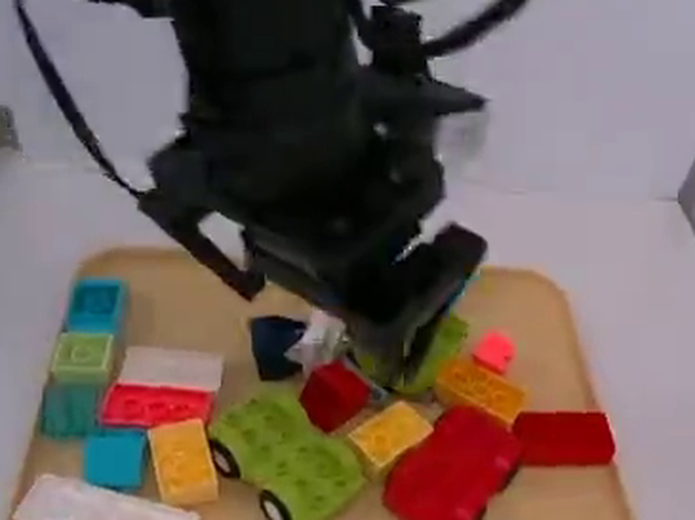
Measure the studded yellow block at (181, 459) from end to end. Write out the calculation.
True size ~ 5.2 cm
Edges: (174, 424), (192, 504)
Size in pixels = sqrt((192 - 174)**2 + (504 - 424)**2) = 82 px
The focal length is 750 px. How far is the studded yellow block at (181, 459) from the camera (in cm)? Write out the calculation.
Depth = focal length * true size / size in pixels = 750 * 5.2 / 82 = 47.6 cm
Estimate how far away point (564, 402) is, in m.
0.56
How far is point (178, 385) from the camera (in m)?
0.49
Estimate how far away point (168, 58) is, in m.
0.60
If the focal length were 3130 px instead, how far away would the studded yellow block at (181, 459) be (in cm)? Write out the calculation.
Depth = focal length * true size / size in pixels = 3130 * 5.2 / 82 = 198.5 cm
